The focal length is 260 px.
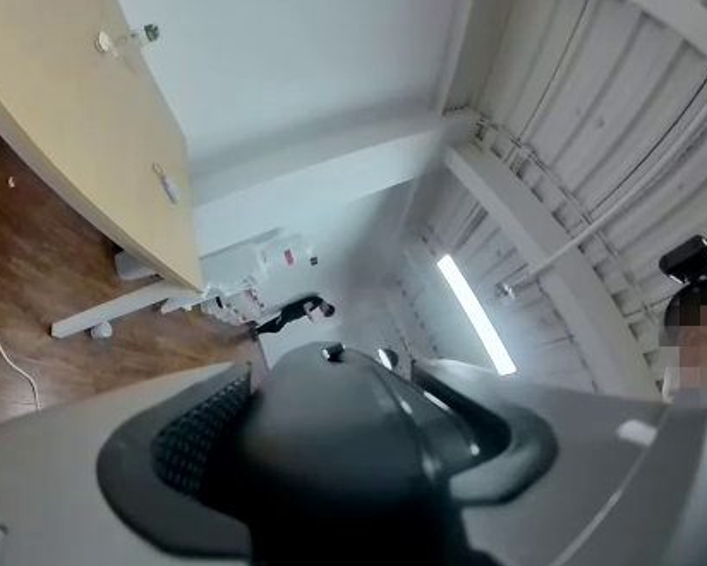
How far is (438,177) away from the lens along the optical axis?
90.97 inches

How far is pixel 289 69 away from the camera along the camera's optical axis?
3.247 feet

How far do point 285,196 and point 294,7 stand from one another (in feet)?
3.42

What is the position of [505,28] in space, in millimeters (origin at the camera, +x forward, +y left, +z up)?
(1044, -1014, 1516)

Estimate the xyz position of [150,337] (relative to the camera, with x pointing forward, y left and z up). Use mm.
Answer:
(1353, 1257, -385)

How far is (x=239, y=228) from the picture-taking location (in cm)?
159.8

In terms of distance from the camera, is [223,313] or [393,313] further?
[393,313]

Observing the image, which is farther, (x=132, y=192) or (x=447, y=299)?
(x=447, y=299)

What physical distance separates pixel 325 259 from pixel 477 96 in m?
2.16

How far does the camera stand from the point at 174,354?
1.57 metres

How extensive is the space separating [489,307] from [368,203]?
1.64 m

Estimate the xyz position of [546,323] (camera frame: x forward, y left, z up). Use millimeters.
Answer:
(1991, -1631, -382)

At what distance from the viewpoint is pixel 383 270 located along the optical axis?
13.042ft

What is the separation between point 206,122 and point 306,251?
1167 mm

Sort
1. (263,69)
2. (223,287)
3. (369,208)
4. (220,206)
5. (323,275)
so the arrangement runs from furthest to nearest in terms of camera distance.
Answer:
(323,275) → (369,208) → (223,287) → (220,206) → (263,69)

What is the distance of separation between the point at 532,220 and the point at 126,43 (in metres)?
2.21

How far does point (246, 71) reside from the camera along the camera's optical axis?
90.5 centimetres

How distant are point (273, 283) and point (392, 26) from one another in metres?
2.63

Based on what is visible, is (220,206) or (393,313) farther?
(393,313)

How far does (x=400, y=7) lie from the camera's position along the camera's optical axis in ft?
2.87

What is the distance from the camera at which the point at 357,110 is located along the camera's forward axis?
1.40m

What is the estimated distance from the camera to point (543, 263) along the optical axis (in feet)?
4.70

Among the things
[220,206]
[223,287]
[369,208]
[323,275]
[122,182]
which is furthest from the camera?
[323,275]
